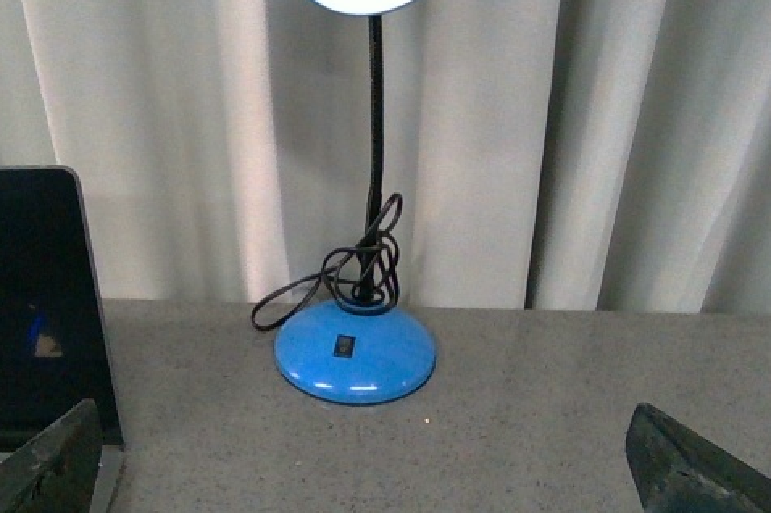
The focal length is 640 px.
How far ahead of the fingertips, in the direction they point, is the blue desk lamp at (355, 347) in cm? 35.0 centimeters in the pointing direction.
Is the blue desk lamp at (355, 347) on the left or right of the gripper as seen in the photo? Right, no doubt.
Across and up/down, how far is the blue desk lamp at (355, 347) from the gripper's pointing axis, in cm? You'd move 3.6 centimeters to the right and 24.4 centimeters down.
